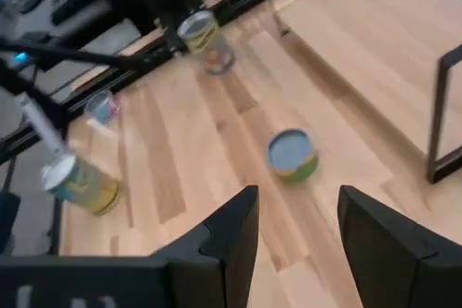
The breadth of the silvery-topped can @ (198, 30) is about 6.4 cm.
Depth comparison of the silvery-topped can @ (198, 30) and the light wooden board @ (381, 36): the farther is the silvery-topped can.
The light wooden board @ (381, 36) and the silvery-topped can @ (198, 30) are 30.7 cm apart.
